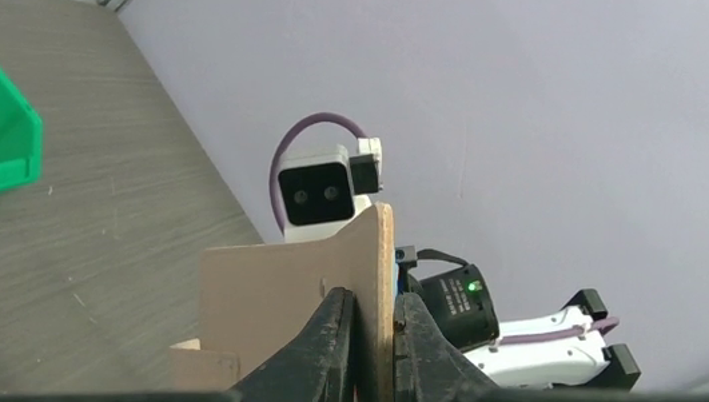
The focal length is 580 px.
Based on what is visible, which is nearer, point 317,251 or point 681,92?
point 317,251

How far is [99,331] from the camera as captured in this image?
0.601m

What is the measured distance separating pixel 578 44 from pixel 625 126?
0.129 metres

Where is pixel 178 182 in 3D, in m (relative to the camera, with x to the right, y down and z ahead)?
(-0.258, -0.026, 0.860)

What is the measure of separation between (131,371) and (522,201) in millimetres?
564

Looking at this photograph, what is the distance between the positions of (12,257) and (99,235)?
11.4 centimetres

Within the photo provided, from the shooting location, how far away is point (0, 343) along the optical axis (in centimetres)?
51.2

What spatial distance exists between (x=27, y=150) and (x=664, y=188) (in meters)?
0.780

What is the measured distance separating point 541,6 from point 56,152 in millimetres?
653

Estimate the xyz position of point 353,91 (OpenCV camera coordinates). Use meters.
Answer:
(-0.001, -0.166, 0.896)

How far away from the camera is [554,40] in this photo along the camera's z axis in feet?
2.609

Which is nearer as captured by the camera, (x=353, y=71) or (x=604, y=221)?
(x=604, y=221)

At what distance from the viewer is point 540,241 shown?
2.752 ft

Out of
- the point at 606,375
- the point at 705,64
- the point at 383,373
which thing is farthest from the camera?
the point at 705,64

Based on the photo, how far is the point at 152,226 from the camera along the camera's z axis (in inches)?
29.98

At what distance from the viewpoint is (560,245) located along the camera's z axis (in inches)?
32.70

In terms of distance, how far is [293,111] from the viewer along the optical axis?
930 mm

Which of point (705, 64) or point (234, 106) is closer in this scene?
point (705, 64)

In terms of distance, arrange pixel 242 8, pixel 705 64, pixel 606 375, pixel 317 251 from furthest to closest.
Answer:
pixel 242 8 → pixel 705 64 → pixel 606 375 → pixel 317 251

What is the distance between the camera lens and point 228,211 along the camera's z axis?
0.923m

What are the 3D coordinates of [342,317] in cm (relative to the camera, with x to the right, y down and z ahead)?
(-0.2, 2.4, 12.0)

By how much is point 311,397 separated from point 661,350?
87.8 centimetres

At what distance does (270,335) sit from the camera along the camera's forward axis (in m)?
0.190
